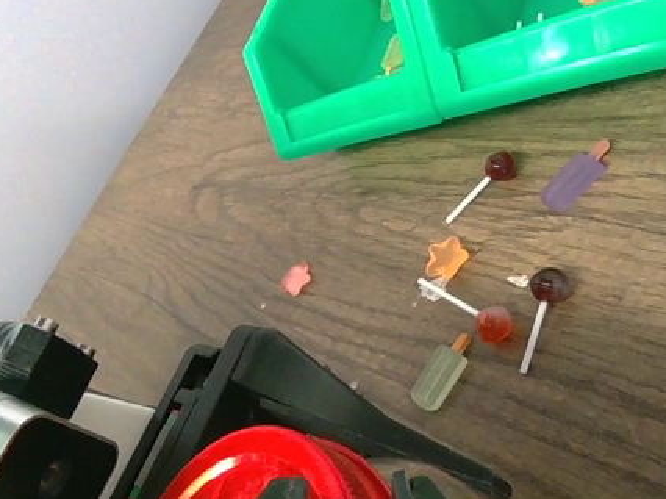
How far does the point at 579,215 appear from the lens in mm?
251

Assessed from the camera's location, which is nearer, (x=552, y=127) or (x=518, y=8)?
(x=552, y=127)

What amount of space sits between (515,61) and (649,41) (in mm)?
53

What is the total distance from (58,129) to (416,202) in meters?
0.520

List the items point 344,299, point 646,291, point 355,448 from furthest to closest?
point 344,299, point 646,291, point 355,448

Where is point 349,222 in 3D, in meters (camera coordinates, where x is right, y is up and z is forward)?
(0.009, 0.015, 0.351)

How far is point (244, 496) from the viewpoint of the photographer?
0.109 meters

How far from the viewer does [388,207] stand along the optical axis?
0.335 meters

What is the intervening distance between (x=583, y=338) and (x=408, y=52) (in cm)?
15.5

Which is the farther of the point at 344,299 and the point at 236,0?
the point at 236,0

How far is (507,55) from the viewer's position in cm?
26.5

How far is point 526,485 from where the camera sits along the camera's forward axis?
20.8cm

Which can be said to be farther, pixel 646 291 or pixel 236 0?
pixel 236 0

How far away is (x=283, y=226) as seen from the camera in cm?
39.5

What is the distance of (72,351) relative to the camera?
0.145 metres

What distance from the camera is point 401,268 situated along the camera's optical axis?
0.305 meters

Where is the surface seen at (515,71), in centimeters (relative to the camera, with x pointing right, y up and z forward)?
(7.8, 7.6, 26.4)

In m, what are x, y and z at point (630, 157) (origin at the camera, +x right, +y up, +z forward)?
(0.121, 0.037, 0.248)

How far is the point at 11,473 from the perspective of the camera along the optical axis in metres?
0.118

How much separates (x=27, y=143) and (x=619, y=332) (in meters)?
0.648

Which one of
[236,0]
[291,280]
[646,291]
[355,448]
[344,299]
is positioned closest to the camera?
[355,448]

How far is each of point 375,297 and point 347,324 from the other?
0.80 inches

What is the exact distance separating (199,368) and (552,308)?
13.7 centimetres
